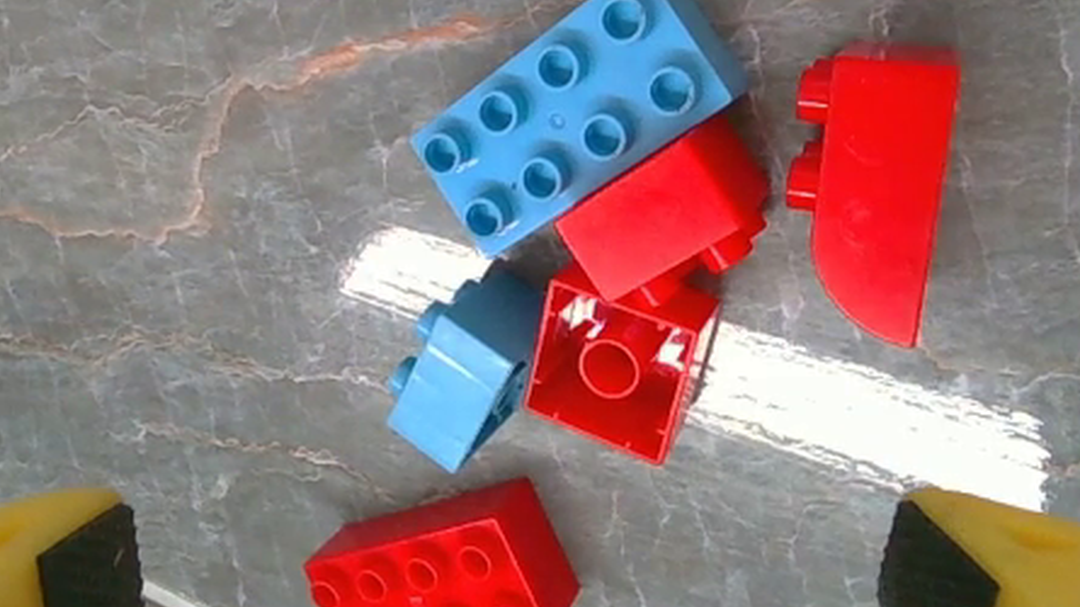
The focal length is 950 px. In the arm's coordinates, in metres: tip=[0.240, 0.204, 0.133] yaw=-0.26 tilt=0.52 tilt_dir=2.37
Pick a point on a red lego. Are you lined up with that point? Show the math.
Red lego: at (464, 571)
Going straight down, the gripper lands at: (729, 273)
Gap right in the picture ≈ -0.059 m
Gap up in the picture ≈ -0.083 m
Picture right, in the arm's axes = (cos(yaw), sin(yaw)) = (cos(-0.26), sin(-0.26)) = (0.966, -0.257)
Picture up, in the arm's axes = (-sin(yaw), cos(yaw)) = (0.257, 0.966)
Move = gap right × picture right + gap up × picture up = -0.059 × (0.966, -0.257) + (-0.083) × (0.257, 0.966) = (-0.078, -0.065) m
New position = tip + move = (0.240, 0.204) + (-0.078, -0.065) = (0.162, 0.139) m
Distance to move = √((-0.078)² + (-0.065)²) = 0.102 m
Lined up (within 0.02 m)? 0.102 ≥ 0.02, so no
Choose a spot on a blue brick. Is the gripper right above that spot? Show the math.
Blue brick: at (632, 71)
Going straight down, the gripper lands at: (729, 273)
Gap right in the picture ≈ -0.022 m
Gap up in the picture ≈ 0.035 m
Picture right, in the arm's axes = (cos(yaw), sin(yaw)) = (cos(-0.26), sin(-0.26)) = (0.966, -0.257)
Picture up, in the arm's axes = (-sin(yaw), cos(yaw)) = (0.257, 0.966)
Move = gap right × picture right + gap up × picture up = -0.022 × (0.966, -0.257) + 0.035 × (0.257, 0.966) = (-0.012, 0.039) m
New position = tip + move = (0.240, 0.204) + (-0.012, 0.039) = (0.228, 0.243) m
Distance to move = √((-0.012)² + 0.039²) = 0.041 m
Lined up (within 0.02 m)? 0.041 ≥ 0.02, so no
